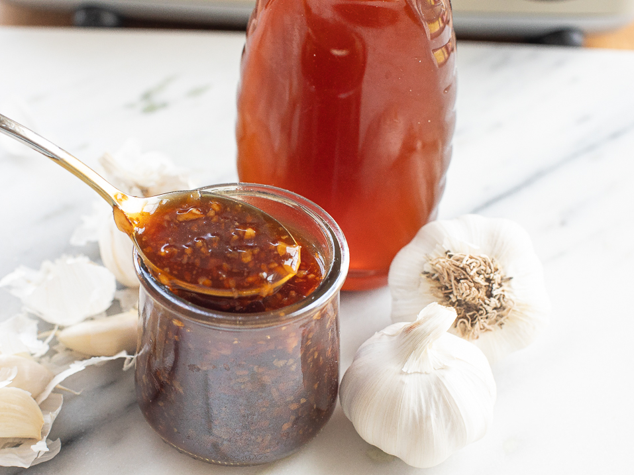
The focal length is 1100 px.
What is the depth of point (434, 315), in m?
0.377
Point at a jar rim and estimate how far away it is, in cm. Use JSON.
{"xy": [273, 315], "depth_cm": 35.4}
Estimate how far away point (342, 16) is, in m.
0.391
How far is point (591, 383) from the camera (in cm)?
42.5
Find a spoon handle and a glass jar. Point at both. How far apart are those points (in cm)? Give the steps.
Spoon handle: pixel (5, 127), depth: about 38.1 cm
Glass jar: pixel (244, 354), depth: about 36.0 cm
Difference in the image plane: about 11.3 cm
Depth difference = 38.1 - 36.0 = 2.1 cm
Total distance = sqrt(difference in the image plane^2 + depth difference^2) = sqrt(11.3^2 + 2.1^2) = 11.5 cm
